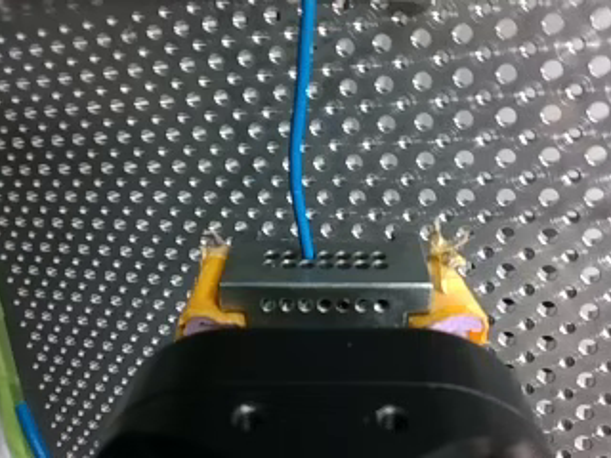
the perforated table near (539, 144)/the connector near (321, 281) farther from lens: the perforated table
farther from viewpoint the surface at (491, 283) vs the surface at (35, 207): the surface at (35, 207)
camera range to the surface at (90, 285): 441 millimeters
